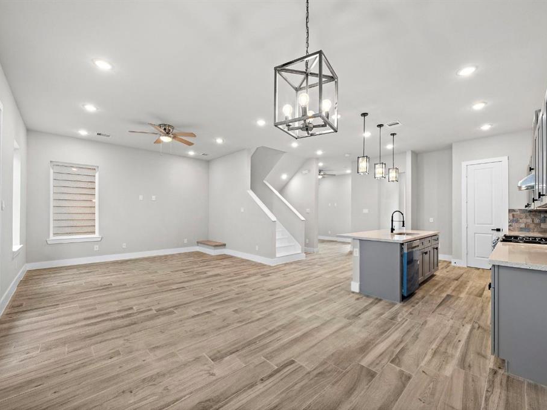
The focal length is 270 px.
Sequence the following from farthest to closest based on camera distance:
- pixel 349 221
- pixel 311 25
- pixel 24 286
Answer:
1. pixel 349 221
2. pixel 24 286
3. pixel 311 25

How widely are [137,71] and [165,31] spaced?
0.91 m

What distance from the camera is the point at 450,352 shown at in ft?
7.77

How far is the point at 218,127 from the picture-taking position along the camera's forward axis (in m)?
5.20

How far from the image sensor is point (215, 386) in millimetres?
1919

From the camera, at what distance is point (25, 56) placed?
9.52 ft

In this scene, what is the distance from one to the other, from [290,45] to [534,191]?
3.04m

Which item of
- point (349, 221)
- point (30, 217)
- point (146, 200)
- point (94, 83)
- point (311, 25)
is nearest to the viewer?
point (311, 25)

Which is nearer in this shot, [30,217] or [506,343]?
[506,343]

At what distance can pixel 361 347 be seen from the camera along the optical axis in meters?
2.44

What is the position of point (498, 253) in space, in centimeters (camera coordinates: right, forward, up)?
(205, 237, -44)

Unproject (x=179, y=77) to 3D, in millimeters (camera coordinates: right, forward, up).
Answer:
(-1153, 3280, 1556)

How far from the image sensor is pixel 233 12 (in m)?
2.18

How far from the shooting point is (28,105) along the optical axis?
14.0 feet

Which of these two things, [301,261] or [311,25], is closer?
[311,25]

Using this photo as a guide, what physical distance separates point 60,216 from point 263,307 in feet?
17.6

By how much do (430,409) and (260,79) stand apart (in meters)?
3.47

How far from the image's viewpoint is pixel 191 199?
8047mm

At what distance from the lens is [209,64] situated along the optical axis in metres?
2.97

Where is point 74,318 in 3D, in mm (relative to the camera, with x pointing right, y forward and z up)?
(-2312, 3154, -1320)

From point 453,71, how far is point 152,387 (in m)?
4.20

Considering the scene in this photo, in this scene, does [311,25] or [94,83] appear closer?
[311,25]

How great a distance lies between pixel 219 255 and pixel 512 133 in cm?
721
